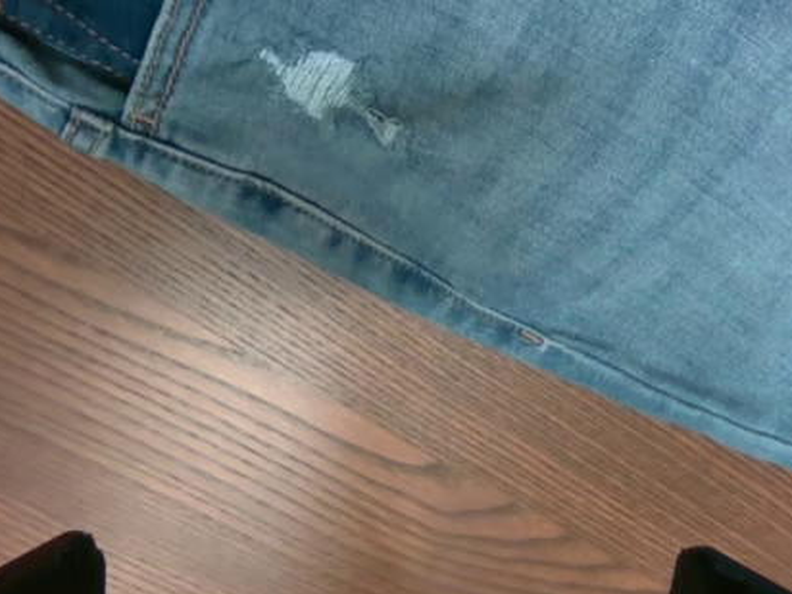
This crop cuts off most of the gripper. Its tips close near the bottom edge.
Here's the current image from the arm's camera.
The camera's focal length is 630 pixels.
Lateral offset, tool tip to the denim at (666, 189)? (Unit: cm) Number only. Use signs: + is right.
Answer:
8.7
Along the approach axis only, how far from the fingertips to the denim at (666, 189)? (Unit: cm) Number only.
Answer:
12.8
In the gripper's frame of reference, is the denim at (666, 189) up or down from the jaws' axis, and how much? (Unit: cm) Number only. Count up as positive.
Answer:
3.1
